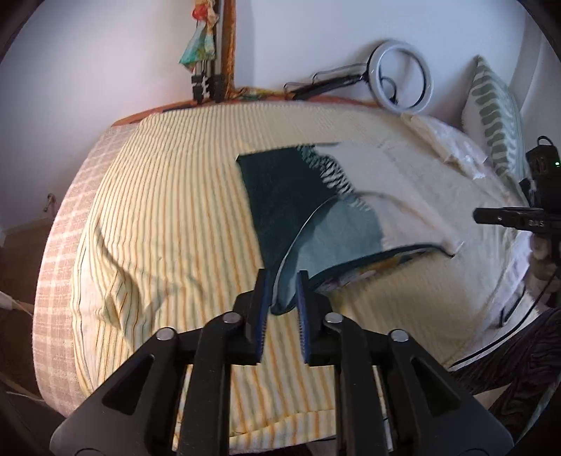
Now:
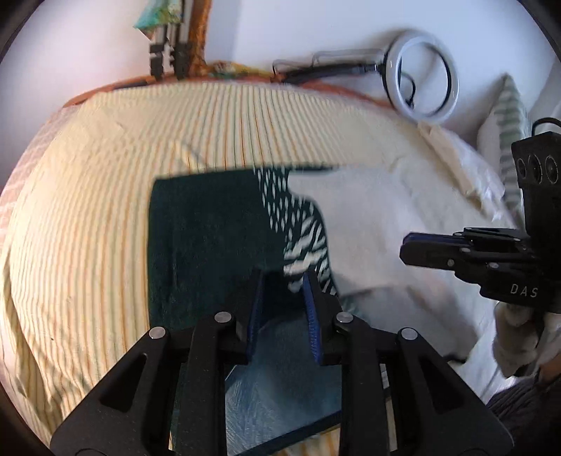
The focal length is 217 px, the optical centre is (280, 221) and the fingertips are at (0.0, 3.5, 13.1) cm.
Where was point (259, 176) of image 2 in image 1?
[298, 149]
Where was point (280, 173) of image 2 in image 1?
[309, 146]
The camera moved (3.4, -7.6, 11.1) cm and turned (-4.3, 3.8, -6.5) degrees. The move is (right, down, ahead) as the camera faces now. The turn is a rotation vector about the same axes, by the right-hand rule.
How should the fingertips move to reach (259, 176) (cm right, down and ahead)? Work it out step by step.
Match in image 1: (298, 149)
Lens distortion: too large to triangulate
Depth by eye ≈ 15.4 cm
Right of the camera = (x - centre x) × depth / focal length = (259 - 280) × 15.4 / 217 = -1.5 cm
Down from the camera = (y - centre y) × depth / focal length = (176 - 221) × 15.4 / 217 = -3.2 cm
Offset = (right, down, depth) - fingertips = (-1.5, -3.2, 15.4) - (0.0, 3.5, 13.1) = (-1.5, -6.7, 2.3) cm
Would the fingertips close on that exact spot? no
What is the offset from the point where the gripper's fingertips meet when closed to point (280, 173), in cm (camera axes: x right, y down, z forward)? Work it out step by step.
Match in image 1: (309, 146)
Lens distortion: too large to triangulate
Depth by eye ≈ 15.9 cm
Right of the camera = (x - centre x) × depth / focal length = (280 - 280) × 15.9 / 217 = 0.0 cm
Down from the camera = (y - centre y) × depth / focal length = (173 - 221) × 15.9 / 217 = -3.5 cm
Offset = (right, down, depth) - fingertips = (0.0, -3.5, 15.9) - (0.0, 3.5, 13.1) = (0.0, -7.0, 2.8) cm
Would the fingertips close on that exact spot? no
